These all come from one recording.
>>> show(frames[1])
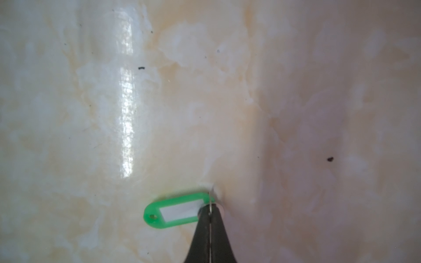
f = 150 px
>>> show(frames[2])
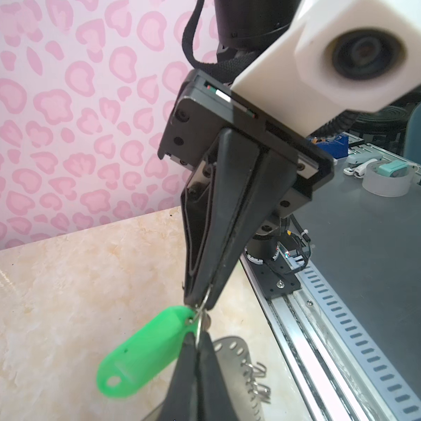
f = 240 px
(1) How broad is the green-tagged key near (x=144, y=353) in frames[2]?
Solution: About 2 cm.
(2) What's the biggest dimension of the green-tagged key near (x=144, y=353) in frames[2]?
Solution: I'd say 5 cm.
